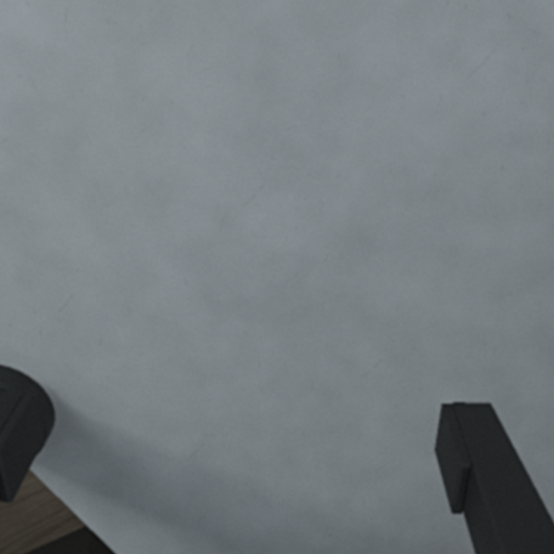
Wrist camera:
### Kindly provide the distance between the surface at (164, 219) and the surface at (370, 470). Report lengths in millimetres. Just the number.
271

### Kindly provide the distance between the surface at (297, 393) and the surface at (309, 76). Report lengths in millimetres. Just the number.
243

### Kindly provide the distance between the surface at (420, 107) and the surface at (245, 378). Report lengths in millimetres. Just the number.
241

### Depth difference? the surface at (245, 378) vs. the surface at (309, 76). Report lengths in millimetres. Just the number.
112

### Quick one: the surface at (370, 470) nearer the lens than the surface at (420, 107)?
No.

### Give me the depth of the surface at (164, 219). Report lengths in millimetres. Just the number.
415

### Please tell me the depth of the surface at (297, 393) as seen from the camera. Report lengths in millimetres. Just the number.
481

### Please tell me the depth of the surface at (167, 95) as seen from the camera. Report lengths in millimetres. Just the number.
374

